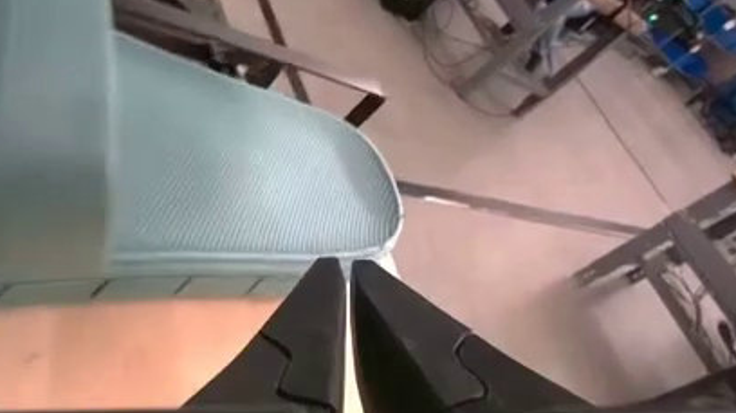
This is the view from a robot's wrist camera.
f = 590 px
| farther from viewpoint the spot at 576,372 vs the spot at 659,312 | The spot at 659,312 |
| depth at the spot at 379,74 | 2.7 m |
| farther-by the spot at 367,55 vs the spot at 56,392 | 2.6 m |
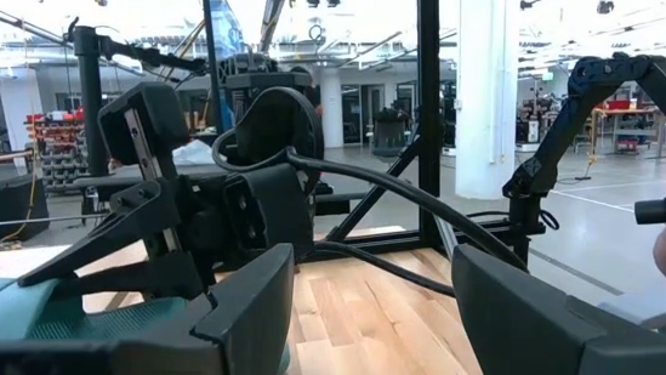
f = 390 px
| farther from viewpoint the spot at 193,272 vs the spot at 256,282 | The spot at 193,272 |
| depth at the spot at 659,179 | 4.1 m |
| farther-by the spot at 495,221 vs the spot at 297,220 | 0.6 m |
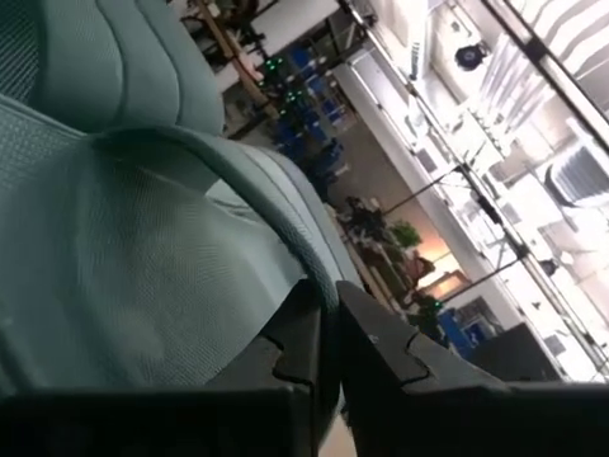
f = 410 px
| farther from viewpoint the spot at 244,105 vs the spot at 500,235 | The spot at 500,235 |
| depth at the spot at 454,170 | 4.6 m |
